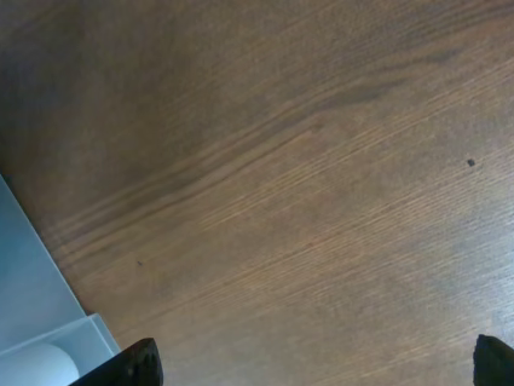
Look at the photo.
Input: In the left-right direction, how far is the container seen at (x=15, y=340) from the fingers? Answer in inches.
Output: It's 10.2 inches to the left.
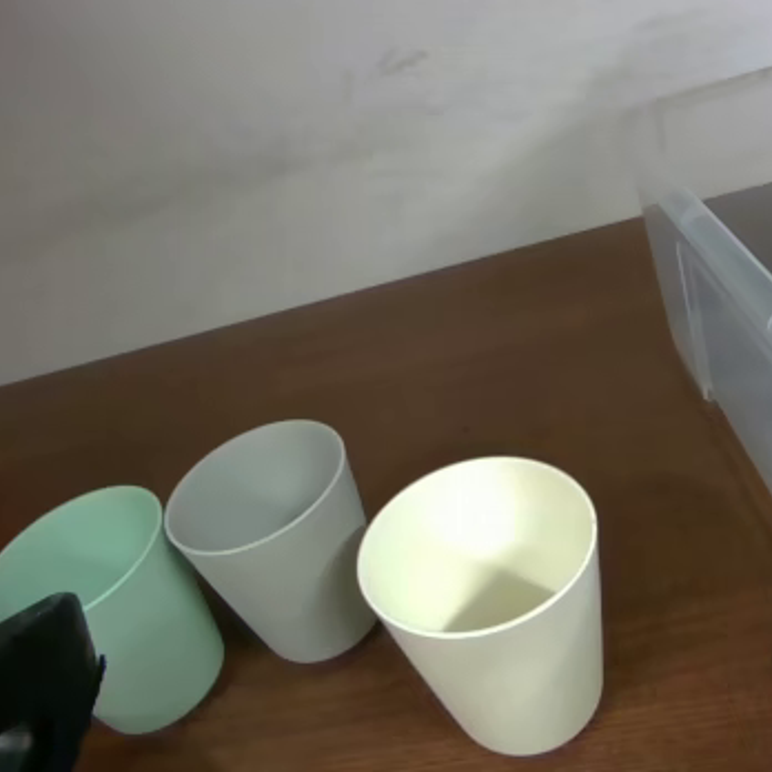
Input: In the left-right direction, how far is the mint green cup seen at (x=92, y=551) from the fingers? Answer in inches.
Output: It's 6.3 inches to the left.
